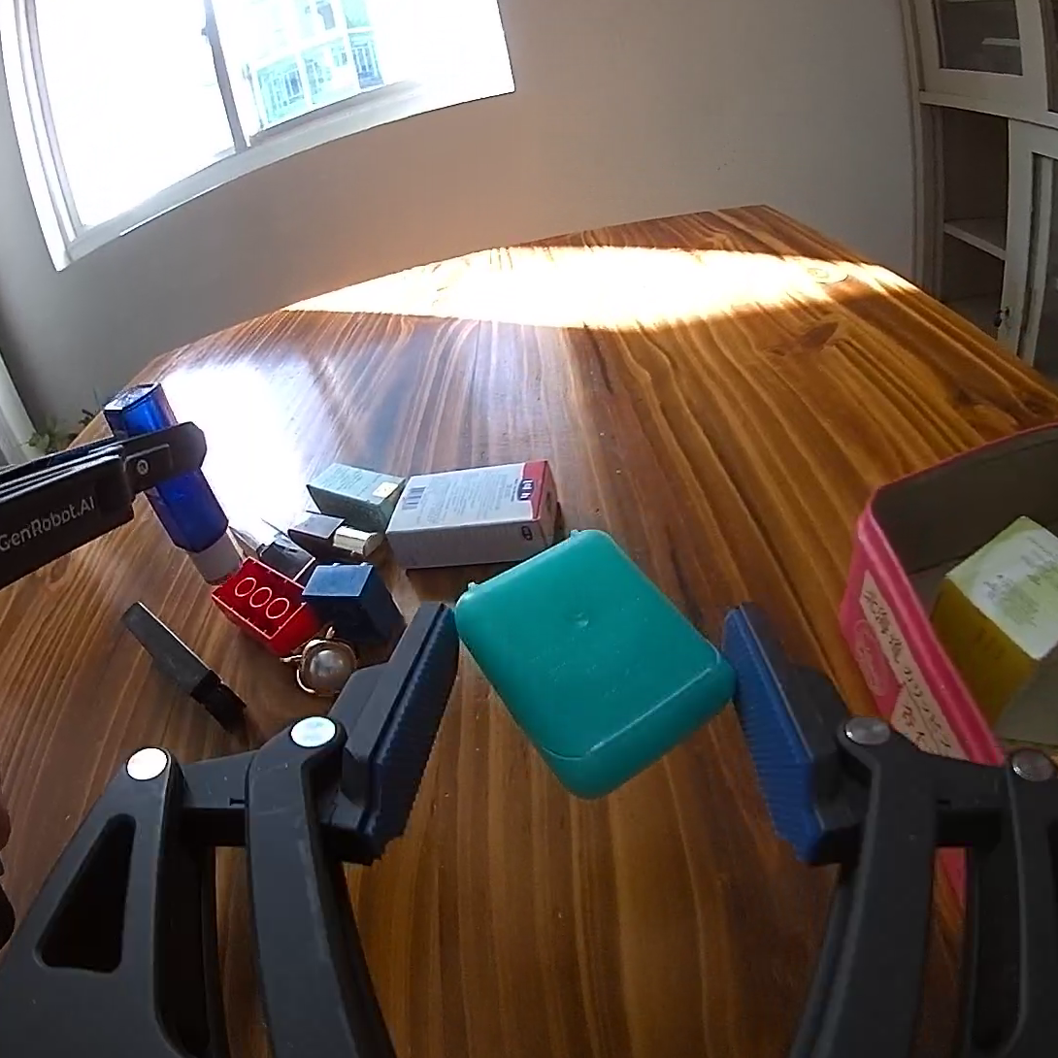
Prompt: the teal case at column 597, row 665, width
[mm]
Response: 37 millimeters.

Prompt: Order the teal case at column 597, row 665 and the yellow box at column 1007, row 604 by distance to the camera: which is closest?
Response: The teal case.

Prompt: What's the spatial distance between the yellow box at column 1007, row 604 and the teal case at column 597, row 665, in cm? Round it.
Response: 13 centimeters.

